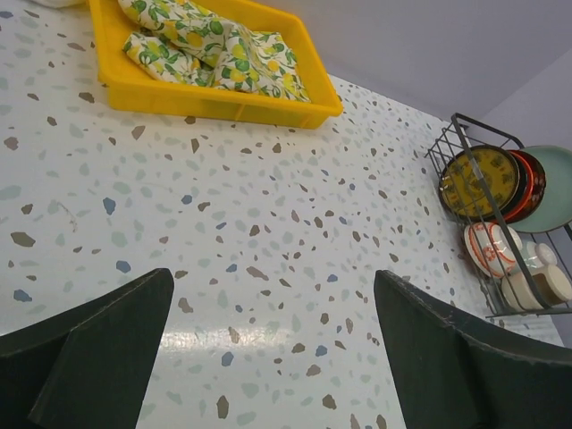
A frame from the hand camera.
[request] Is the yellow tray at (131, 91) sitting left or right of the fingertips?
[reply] left
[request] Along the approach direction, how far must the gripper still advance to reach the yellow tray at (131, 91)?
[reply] 31.7 centimeters
